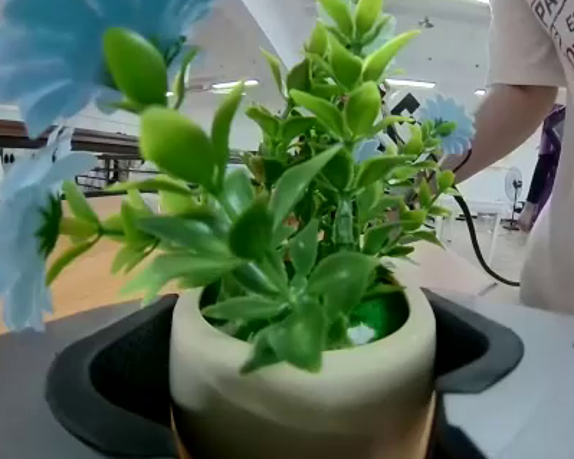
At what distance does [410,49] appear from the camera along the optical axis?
2646mm

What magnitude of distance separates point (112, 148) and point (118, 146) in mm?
27

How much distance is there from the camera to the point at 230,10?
3.689 ft

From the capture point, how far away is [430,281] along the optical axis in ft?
0.878

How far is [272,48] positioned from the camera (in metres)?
1.677

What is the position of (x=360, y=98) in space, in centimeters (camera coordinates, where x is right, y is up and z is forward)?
(2.8, 4.9, 7.0)

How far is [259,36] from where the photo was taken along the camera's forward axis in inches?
58.69

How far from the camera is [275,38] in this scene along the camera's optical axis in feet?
5.392

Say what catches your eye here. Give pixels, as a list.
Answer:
- cream pot (301, 376)

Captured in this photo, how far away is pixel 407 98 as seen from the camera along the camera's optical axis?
165mm

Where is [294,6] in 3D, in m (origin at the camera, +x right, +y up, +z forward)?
(0.052, 2.876, 1.929)

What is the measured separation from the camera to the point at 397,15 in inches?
76.58
